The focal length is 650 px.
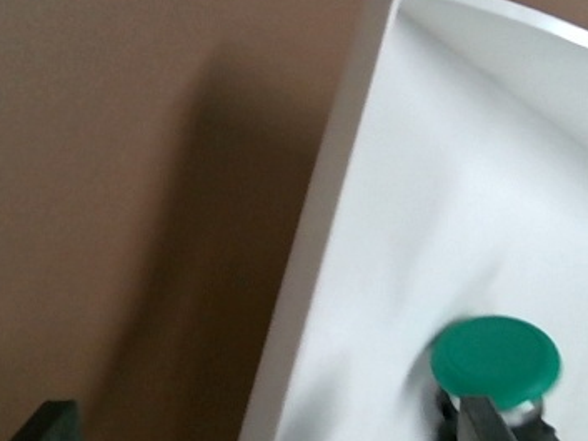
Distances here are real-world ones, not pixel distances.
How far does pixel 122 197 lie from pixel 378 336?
9.1cm

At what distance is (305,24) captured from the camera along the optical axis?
0.25 m

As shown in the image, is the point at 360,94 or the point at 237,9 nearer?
the point at 360,94

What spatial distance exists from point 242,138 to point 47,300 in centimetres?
8.7

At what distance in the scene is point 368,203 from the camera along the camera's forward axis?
0.18 m

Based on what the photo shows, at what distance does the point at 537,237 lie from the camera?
24.7cm

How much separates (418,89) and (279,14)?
0.07m

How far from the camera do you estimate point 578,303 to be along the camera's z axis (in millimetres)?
277

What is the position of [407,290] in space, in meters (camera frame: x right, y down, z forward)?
(0.036, 0.022, 0.203)

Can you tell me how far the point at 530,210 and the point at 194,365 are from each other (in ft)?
0.45

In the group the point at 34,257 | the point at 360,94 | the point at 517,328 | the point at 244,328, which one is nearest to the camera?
the point at 360,94

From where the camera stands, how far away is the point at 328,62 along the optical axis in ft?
0.86

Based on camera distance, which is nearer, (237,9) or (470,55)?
(470,55)

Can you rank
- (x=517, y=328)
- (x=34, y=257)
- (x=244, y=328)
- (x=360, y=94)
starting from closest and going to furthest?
(x=360, y=94)
(x=34, y=257)
(x=517, y=328)
(x=244, y=328)

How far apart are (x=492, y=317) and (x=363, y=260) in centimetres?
6.0

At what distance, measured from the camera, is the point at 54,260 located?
19.5cm

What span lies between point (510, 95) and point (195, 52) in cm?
11.0

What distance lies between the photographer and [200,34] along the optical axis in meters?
0.22

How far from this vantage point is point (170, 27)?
20.7 centimetres

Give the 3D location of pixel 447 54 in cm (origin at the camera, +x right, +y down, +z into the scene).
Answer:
(4.8, -5.2, 19.5)

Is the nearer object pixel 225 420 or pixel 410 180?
pixel 410 180

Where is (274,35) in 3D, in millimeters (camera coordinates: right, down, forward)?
(-7, -70, 239)

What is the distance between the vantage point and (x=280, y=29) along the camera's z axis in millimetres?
241
